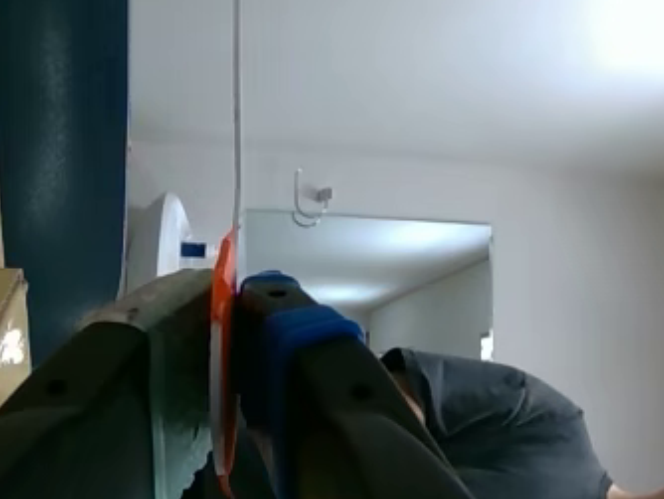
**What depth would a depth sensor at the camera report for the spot at column 557, row 327 (feet)? Just the number.**
9.1

**Compute the depth of the spot at column 396, row 177 in camera coordinates. Use feet. Just the number.**
9.1

**Give me the range from the camera to the spot at column 414, row 152. Use feet. Just the number.**
8.9

**How far is the spot at column 80, row 416 from me, looking through this camera (feet)? Just the number.**
0.3

